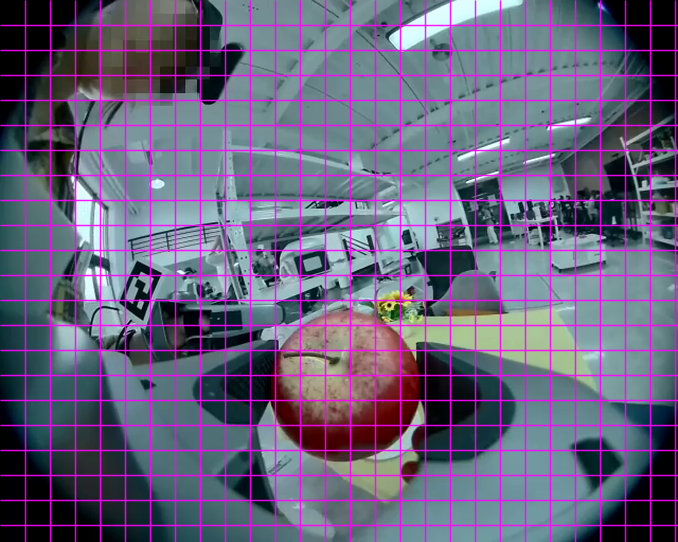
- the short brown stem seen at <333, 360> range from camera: 6.7 cm
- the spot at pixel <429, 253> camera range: 118.9 cm
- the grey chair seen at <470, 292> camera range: 85.0 cm
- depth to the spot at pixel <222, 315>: 13.2 cm
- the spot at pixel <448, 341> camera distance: 43.0 cm
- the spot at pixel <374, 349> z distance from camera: 6.8 cm
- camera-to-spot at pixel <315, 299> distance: 413.2 cm
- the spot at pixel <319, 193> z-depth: 171.3 cm
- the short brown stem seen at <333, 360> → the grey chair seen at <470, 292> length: 113.9 cm
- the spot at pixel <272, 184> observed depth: 121.9 cm
